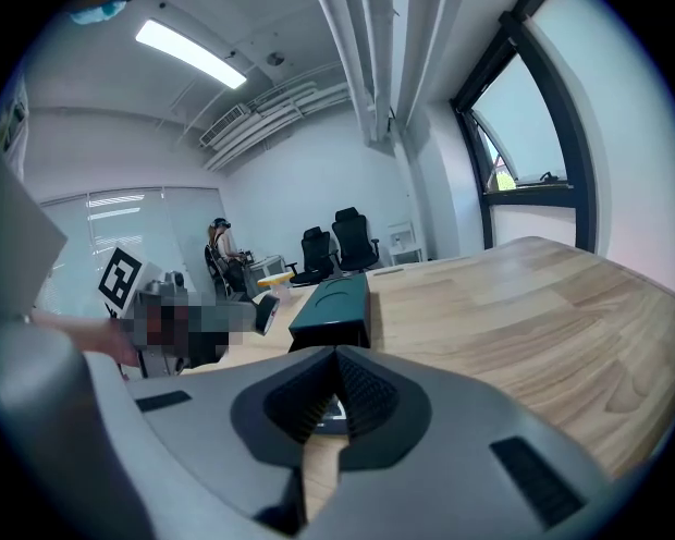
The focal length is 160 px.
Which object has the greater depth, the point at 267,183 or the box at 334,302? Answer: The point at 267,183 is further.
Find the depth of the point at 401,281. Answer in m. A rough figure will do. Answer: I'd say 0.5 meters.
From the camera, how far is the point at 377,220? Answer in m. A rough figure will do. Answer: I'd say 2.4 meters.
